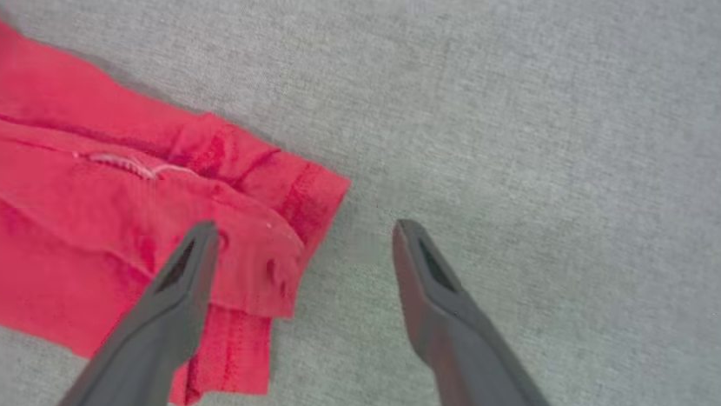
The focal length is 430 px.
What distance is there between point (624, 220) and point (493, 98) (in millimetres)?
71

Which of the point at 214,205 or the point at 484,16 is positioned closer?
the point at 214,205

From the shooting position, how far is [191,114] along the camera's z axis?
0.157 meters

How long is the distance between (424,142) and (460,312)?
0.105 meters

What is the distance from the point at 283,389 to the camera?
173 mm

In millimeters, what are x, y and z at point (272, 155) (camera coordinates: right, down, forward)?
(-33, -18, 159)

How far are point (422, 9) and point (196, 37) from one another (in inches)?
3.90

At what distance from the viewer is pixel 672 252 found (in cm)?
19.5

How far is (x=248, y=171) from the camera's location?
156 mm

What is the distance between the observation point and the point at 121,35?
0.167 metres

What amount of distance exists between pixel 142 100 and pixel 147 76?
0.020m

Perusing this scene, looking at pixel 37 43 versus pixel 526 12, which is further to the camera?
pixel 526 12

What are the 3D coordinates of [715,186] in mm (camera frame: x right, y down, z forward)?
(148, -8, 201)

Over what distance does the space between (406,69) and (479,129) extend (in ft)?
0.128

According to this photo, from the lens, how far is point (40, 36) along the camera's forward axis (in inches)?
6.40

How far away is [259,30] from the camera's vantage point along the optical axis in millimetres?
175

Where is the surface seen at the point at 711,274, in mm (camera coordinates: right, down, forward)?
(141, 28, 197)

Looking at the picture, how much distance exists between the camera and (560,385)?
0.185 m

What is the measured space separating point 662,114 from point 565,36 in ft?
0.172

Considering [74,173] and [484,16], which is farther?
[484,16]

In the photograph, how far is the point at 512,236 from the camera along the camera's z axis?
0.185m
